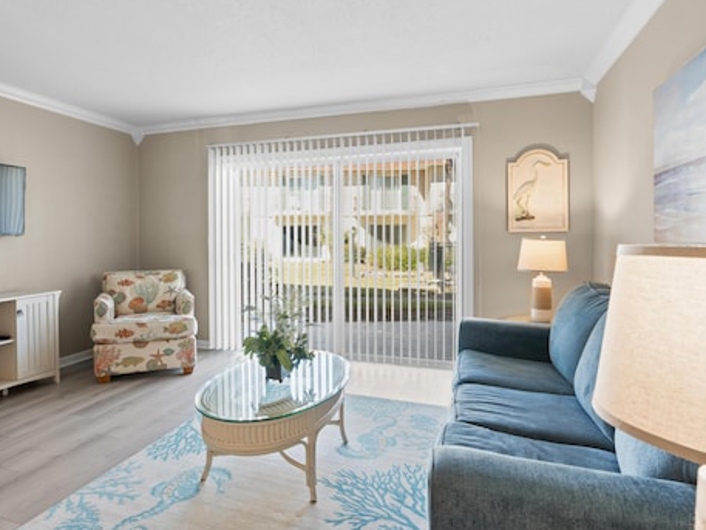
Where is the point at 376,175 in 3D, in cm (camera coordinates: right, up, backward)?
(20, 84, -443)

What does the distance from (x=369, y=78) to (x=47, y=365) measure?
3.55 metres

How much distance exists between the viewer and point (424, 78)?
12.4 feet

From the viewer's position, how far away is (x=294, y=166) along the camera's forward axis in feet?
15.2

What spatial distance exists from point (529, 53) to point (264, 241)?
9.28 feet

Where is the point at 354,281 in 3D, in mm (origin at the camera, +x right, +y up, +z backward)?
(-2, -158, -4543)

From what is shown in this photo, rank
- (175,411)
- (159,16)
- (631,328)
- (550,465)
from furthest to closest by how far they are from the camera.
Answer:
1. (175,411)
2. (159,16)
3. (550,465)
4. (631,328)

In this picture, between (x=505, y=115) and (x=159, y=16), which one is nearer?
(x=159, y=16)

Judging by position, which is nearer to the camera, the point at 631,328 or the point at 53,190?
the point at 631,328

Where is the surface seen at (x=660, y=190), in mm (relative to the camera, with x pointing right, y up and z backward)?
(1487, 368, -2470)

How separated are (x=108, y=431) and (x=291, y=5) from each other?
2.79 m

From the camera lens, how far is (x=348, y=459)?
2623 mm

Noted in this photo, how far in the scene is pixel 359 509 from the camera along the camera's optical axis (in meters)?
2.17

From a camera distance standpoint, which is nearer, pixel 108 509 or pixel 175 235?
pixel 108 509

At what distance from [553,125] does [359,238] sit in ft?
6.21

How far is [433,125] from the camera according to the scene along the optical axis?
430 cm

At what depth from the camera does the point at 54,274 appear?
4189mm

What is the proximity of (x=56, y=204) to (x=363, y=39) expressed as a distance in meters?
3.22

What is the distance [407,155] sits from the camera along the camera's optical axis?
4.38 m

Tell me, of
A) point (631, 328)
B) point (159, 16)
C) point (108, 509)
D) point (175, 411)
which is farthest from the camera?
point (175, 411)

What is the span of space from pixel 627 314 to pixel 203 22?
2725mm

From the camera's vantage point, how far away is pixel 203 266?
501 cm

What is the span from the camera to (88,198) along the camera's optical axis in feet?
14.8
